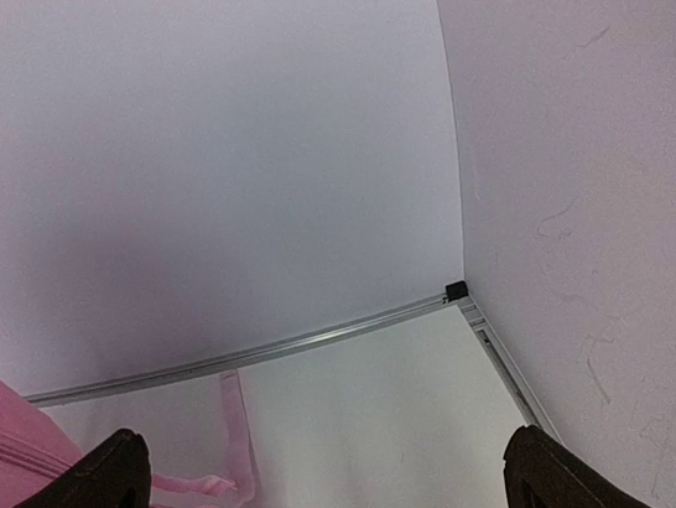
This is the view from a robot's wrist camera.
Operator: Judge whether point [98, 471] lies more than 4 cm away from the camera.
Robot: Yes.
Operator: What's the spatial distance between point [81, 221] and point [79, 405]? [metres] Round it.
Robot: 0.30 m.
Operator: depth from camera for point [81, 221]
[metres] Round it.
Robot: 0.46 m.
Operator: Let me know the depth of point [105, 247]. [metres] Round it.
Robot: 0.49 m.
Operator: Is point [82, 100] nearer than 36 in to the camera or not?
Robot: Yes.
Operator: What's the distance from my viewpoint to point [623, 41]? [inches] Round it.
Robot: 8 in.
